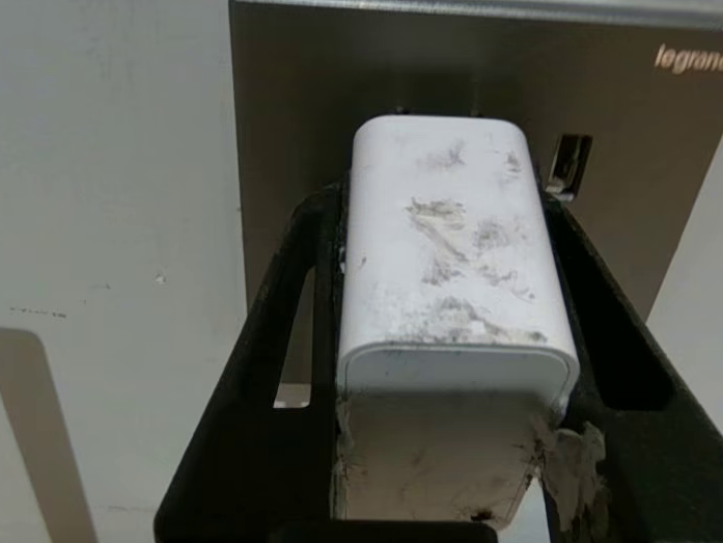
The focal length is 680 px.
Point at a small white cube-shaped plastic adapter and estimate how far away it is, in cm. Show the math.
Pixel: (457, 367)
Endpoints: (342, 314), (569, 326)
Span in the image = √((569 − 342)² + (326 − 314)²) = 227 px
Actual span ≈ 2.9 cm
Depth = focal length × actual span ÷ span in the image = 680 × 2.9 ÷ 227 = 8.7 cm
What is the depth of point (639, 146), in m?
0.126
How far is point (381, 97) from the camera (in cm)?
12.1
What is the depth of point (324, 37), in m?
0.114
